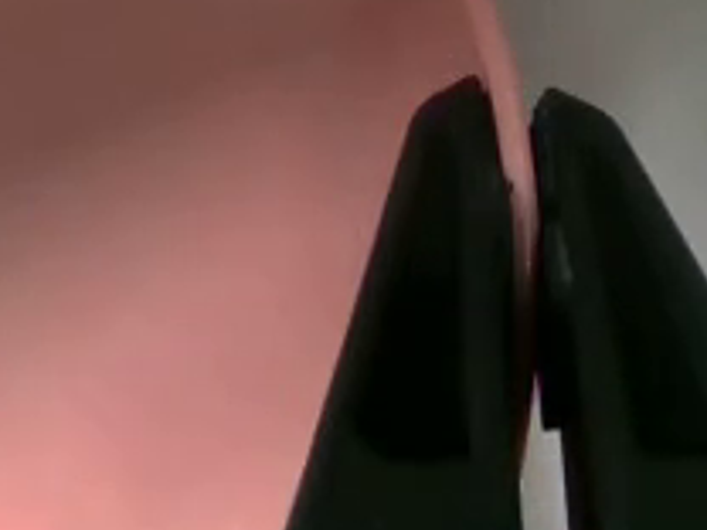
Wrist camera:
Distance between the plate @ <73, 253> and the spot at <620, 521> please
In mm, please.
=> About 108 mm.
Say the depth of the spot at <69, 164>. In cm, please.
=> About 16.5 cm.
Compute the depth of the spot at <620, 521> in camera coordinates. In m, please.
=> About 0.076 m.
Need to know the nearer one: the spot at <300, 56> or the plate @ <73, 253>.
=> The spot at <300, 56>.
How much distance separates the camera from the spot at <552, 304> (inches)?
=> About 3.8 in.
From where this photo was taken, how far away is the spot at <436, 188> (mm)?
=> About 100 mm.
